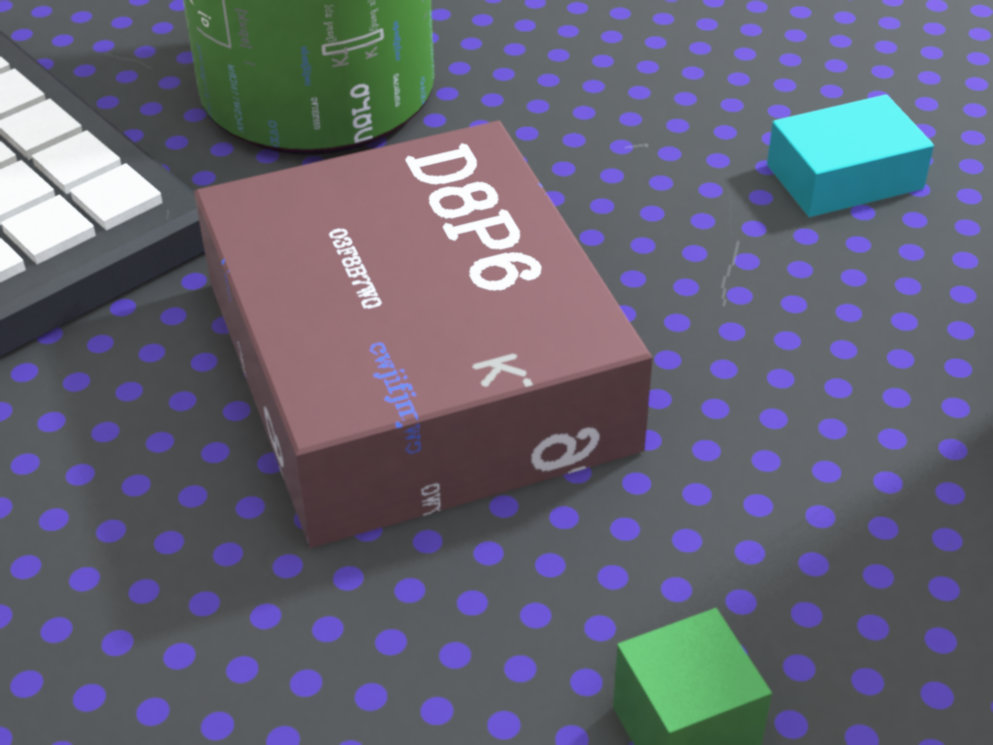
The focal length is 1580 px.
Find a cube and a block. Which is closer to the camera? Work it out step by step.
Cube: at (689, 686), depth ~ 28.0 cm
Block: at (848, 155), depth ~ 40.1 cm
Comparison: 28.0 < 40.1
Answer: cube
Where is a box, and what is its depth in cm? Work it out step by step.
Position in the image: (420, 330)
Opposite edges: (243, 371), (594, 269)
Span in the image = sqrt((594 - 243)**2 + (371 - 269)**2) = 366 px
Physical span ~ 8.1 cm
Distance = focal length * physical span / span in the image = 1580 * 8.1 / 366 = 35.0 cm
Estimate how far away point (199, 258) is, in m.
0.397
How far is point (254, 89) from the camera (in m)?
0.410
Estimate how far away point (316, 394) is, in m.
0.320
